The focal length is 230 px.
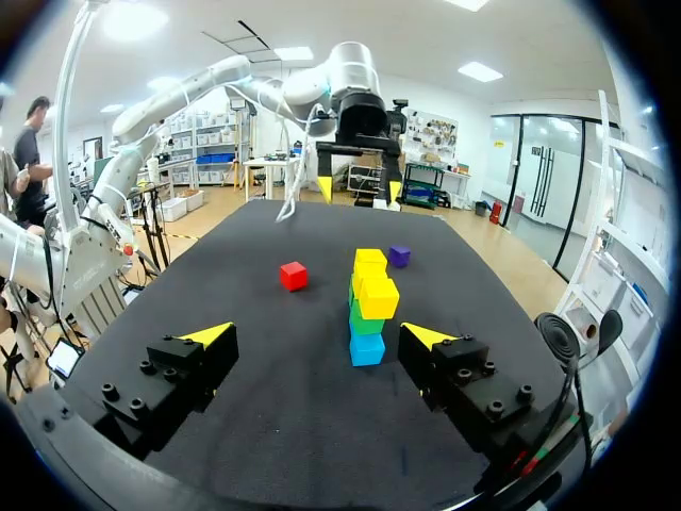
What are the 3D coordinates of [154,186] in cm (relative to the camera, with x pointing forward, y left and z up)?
(104.2, 104.2, 37.3)

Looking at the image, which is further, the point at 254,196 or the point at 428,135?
the point at 428,135

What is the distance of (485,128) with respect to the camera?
137.71 inches

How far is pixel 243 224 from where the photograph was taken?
0.551 m

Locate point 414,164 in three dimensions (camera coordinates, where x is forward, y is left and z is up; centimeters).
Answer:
(378.2, -165.0, 156.3)

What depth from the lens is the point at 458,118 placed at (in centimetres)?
354.8

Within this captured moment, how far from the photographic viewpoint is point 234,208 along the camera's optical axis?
117.36 inches

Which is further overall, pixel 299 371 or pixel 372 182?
pixel 372 182

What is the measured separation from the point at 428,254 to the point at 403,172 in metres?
3.768

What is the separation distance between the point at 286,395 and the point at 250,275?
22.0 cm

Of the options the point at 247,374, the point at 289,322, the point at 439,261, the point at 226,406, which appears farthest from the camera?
the point at 439,261

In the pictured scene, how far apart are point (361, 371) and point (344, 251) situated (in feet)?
0.894

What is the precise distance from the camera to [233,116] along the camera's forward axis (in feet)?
11.966

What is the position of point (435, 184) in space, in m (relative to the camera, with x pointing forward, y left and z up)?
(3.945, -2.158, 1.248)

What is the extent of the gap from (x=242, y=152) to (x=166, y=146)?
61.47 inches

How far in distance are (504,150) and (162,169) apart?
5975 millimetres

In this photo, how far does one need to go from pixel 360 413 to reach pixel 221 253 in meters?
0.368

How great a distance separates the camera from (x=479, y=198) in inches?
165.74

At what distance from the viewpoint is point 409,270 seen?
403mm

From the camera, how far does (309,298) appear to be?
0.319 metres

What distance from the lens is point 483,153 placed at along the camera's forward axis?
3771mm

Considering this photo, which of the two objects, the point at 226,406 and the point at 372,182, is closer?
the point at 226,406

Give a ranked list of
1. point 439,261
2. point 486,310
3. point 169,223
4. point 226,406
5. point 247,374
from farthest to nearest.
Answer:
point 169,223 > point 439,261 > point 486,310 > point 247,374 > point 226,406
